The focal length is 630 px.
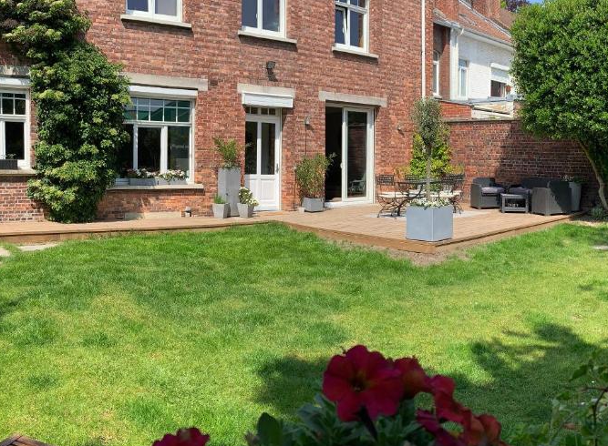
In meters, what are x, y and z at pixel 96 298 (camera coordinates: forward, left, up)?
(6.36, 2.04, -0.74)

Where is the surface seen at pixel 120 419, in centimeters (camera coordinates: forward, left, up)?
(364, 103, -111)

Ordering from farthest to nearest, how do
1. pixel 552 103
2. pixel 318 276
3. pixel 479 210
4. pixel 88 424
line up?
pixel 479 210 > pixel 552 103 > pixel 318 276 > pixel 88 424

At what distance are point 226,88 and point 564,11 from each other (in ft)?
22.7

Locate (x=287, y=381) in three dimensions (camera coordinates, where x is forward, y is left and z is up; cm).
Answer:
(420, 10, -105)

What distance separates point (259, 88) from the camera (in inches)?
532

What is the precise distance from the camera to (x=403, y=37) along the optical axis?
16.3 meters

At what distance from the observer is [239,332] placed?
17.5 feet

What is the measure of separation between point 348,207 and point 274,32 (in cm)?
432

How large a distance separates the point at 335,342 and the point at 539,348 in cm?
163

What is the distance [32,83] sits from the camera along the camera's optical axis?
1121 centimetres

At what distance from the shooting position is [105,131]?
11.5m

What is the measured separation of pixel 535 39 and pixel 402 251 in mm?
6118

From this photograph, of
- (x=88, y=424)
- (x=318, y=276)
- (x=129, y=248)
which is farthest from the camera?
(x=129, y=248)

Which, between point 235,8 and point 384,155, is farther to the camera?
point 384,155

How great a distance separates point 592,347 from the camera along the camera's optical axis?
15.8ft

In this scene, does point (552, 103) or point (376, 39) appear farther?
point (376, 39)

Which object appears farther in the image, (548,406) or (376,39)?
(376,39)

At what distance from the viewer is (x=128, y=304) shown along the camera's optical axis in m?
6.19

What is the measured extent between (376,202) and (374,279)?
8823 mm

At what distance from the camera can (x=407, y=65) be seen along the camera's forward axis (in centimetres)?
1649

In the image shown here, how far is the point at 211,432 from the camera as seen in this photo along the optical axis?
341 cm

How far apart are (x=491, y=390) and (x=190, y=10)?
10.7m
